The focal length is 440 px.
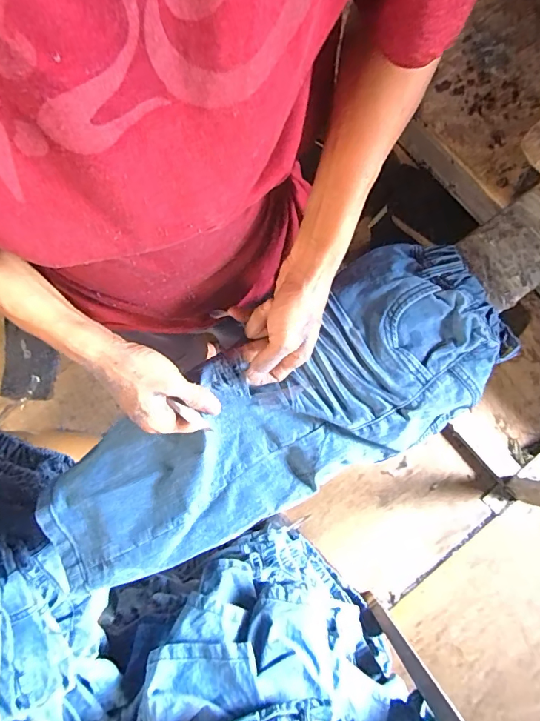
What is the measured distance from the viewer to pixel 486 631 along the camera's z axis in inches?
50.39

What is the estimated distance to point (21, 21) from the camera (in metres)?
0.176

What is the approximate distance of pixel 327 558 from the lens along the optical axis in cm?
130.3

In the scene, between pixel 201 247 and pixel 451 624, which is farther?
pixel 451 624

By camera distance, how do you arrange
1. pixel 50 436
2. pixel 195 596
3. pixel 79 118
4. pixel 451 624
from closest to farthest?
pixel 79 118, pixel 195 596, pixel 451 624, pixel 50 436

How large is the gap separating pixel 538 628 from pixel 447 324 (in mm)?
1290

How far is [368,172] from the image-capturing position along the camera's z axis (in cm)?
36.6

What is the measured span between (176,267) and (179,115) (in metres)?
0.153

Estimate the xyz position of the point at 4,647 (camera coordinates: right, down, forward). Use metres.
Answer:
(-0.306, 0.331, 0.503)

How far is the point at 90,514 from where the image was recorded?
46.8 centimetres

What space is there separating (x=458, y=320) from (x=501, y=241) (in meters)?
0.123

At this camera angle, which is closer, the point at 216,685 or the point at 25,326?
the point at 25,326

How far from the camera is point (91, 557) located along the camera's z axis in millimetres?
468

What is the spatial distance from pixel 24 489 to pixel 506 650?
139.9 cm

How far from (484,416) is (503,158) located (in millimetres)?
946

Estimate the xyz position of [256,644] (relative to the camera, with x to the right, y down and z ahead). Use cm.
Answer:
(-2.2, 47.2, 72.4)

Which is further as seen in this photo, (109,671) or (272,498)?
(109,671)

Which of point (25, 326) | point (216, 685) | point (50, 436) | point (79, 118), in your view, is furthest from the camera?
point (50, 436)

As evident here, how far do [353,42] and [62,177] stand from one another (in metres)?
0.249

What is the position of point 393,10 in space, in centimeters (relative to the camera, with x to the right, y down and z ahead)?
(8.4, -23.6, 29.5)

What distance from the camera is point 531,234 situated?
20.19 inches

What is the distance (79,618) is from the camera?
0.591m

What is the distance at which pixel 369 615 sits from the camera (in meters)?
1.199
